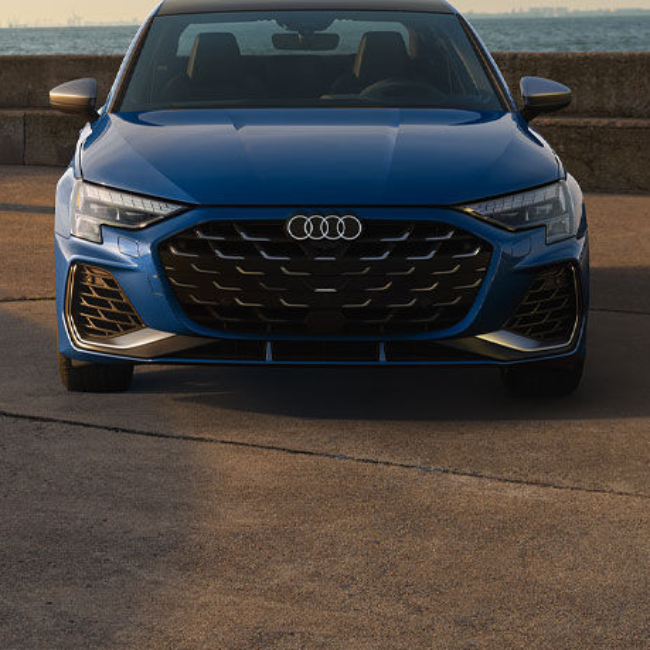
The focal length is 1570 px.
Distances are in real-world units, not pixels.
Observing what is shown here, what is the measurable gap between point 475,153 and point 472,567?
6.78ft

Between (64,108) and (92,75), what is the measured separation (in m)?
9.21

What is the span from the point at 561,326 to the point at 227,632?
243 centimetres

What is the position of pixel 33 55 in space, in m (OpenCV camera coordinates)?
(-3.03, -2.79, 16.17)

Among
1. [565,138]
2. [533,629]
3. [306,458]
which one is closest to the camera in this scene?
[533,629]

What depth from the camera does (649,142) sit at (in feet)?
41.8

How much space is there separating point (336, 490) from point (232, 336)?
91 cm

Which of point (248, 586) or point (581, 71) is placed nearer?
point (248, 586)

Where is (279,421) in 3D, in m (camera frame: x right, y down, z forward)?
(-0.16, 0.34, 5.52)

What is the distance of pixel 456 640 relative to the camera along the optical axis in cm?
345

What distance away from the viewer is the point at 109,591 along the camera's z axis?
3765 mm

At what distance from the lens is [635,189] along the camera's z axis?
1284 centimetres

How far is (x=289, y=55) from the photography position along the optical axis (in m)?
6.78

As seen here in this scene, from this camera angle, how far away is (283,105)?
6371 mm

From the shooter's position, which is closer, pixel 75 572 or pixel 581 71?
pixel 75 572

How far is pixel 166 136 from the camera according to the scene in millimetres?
5840

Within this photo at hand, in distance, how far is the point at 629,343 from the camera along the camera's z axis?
6950 millimetres

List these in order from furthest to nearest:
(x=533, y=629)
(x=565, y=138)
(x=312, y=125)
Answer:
(x=565, y=138) → (x=312, y=125) → (x=533, y=629)

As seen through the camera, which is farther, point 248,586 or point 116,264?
point 116,264

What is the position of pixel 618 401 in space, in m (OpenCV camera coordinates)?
(1.09, 0.28, 5.83)

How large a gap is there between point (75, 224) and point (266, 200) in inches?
30.6

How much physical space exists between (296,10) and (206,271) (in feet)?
7.09

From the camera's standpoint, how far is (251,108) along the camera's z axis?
20.8 ft
